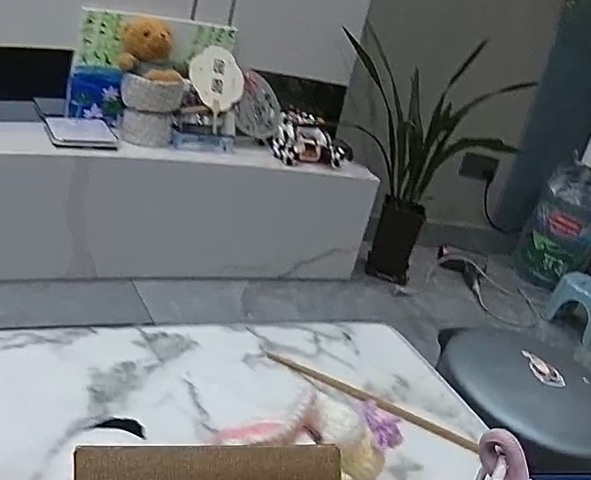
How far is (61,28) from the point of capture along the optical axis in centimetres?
145.3

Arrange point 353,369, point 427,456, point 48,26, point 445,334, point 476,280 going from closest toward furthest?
1. point 427,456
2. point 353,369
3. point 445,334
4. point 48,26
5. point 476,280

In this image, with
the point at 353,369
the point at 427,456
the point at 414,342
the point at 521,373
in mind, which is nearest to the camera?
the point at 427,456

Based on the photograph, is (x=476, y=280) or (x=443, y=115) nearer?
(x=443, y=115)

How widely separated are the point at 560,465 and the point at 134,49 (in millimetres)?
1259

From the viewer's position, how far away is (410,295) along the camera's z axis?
1.869 meters

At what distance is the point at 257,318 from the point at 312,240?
30.1cm

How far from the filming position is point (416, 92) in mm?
1832

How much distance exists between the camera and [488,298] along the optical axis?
2.028m

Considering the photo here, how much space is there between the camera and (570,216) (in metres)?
2.155

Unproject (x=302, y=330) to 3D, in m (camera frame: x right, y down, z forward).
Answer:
(0.007, 0.090, 0.663)

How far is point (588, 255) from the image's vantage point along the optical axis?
220.5 centimetres

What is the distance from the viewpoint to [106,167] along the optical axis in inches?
54.83

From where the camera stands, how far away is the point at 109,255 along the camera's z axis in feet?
4.845

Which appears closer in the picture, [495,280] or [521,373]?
[521,373]

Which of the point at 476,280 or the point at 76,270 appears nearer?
the point at 76,270

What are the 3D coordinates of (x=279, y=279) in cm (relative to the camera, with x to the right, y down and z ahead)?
(-4.0, 10.1, 172.7)

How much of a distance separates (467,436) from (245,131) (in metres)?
1.227

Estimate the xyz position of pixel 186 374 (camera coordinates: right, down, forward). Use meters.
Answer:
(-0.091, 0.112, 0.540)

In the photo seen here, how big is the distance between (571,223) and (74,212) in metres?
1.619

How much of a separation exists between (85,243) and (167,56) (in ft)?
1.589

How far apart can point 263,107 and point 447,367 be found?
3.710 feet

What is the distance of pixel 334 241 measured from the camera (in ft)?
5.755
